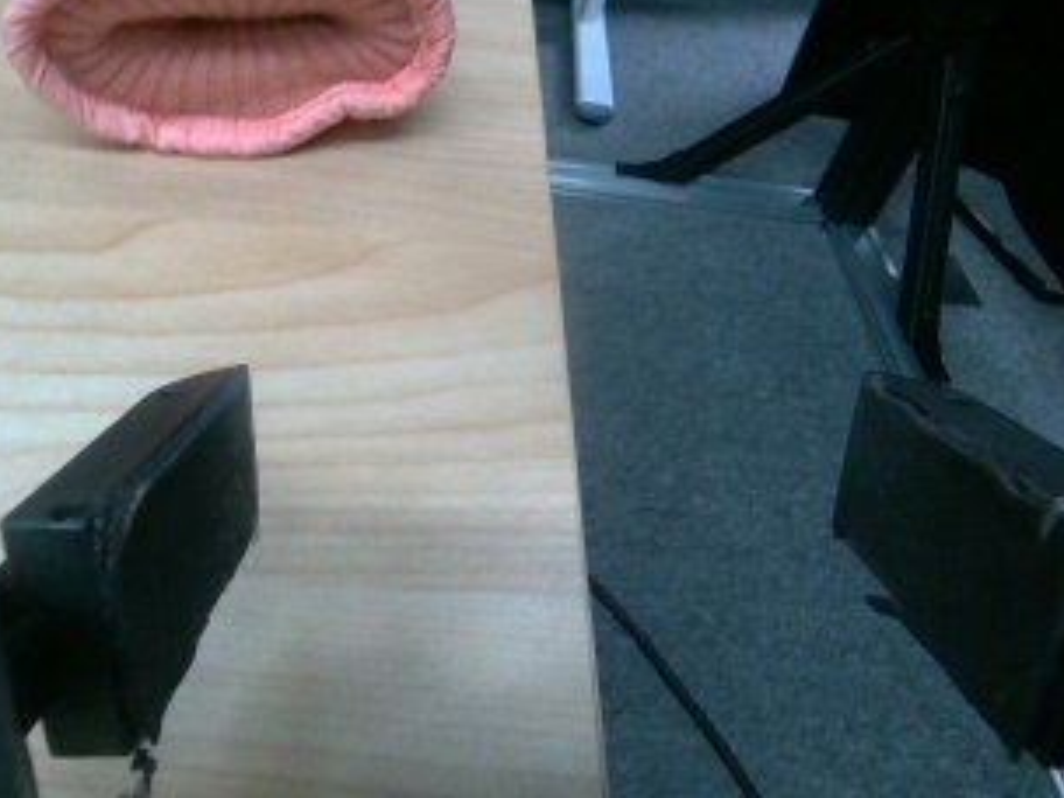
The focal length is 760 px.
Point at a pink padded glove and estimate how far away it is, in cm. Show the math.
Location: (208, 54)
Edge pixels: (12, 57), (446, 57)
Size in pixels = 446 - 12 = 434 px
Actual size ≈ 9.6 cm
Depth = focal length * actual size / size in pixels = 760 * 9.6 / 434 = 16.8 cm
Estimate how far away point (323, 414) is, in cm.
14.2
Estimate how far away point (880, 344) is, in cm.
108.7
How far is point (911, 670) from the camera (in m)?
0.778
